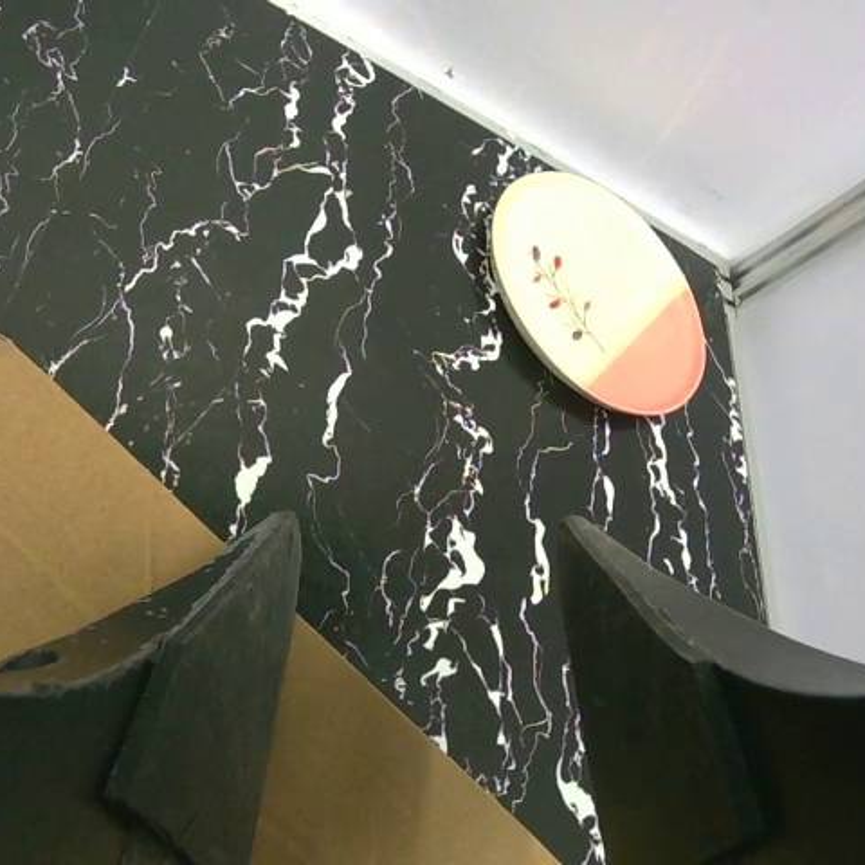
Q1. my fingertips and the cardboard at (6,527), less than 0.03 m apart? (Y/N)
A1. N.

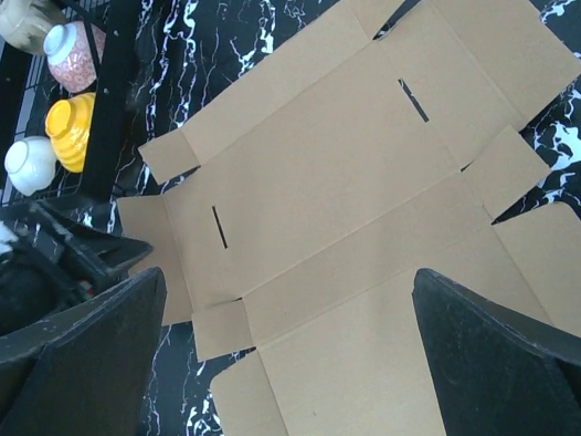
Q2. my fingertips and the cardboard at (360,161), less than 0.6 m apart? (Y/N)
A2. Y.

